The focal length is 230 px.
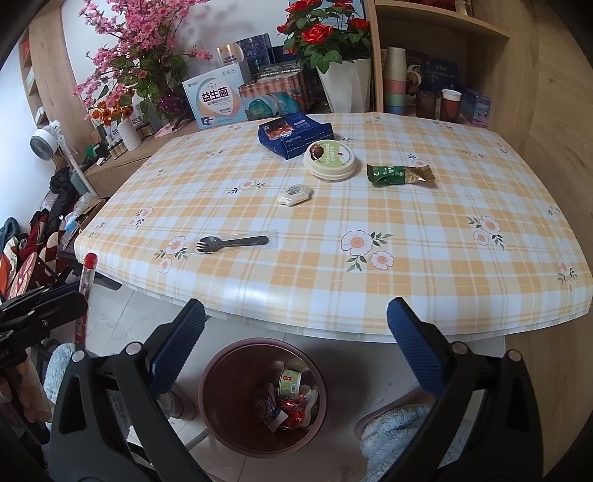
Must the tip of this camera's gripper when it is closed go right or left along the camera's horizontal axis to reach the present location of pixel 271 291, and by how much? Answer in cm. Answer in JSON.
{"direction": "left", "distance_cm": 3.0}

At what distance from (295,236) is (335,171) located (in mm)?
128

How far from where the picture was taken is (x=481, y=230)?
0.807ft

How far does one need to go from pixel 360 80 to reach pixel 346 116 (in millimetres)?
128

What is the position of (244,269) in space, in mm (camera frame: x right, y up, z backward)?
(-64, -39, -273)

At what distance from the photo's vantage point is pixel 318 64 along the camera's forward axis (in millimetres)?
452

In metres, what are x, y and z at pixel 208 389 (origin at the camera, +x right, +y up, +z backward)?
(-0.189, -0.323, -0.379)

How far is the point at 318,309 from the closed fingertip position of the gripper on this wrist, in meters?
0.110

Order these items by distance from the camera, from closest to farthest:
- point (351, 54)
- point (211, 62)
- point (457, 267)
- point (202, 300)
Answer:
point (457, 267)
point (202, 300)
point (351, 54)
point (211, 62)

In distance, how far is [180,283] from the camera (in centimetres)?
28.2

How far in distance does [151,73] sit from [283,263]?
3.826 ft

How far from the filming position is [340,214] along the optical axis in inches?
12.14

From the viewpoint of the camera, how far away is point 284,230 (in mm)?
306

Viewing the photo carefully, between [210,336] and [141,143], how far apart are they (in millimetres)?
1151

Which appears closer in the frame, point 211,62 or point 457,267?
point 457,267

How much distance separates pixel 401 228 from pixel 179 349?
276 millimetres

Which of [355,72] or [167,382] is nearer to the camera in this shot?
[167,382]

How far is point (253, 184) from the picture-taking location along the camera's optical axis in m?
0.396

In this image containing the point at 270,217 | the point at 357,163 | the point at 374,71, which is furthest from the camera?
the point at 374,71

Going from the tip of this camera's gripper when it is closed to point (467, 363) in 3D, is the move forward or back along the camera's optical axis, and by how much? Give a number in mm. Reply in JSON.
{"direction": "back", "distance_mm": 77}

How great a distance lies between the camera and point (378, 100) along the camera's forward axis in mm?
533

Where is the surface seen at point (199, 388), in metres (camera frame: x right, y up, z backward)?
(-0.200, -0.311, -0.364)

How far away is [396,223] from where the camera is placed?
28.2cm

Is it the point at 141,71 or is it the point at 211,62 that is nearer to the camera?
the point at 141,71

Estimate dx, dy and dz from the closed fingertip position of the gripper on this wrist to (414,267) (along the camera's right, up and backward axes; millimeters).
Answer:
(132, 3, -106)

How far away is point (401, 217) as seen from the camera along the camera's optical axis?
0.287 metres

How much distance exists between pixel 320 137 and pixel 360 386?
66.0 centimetres
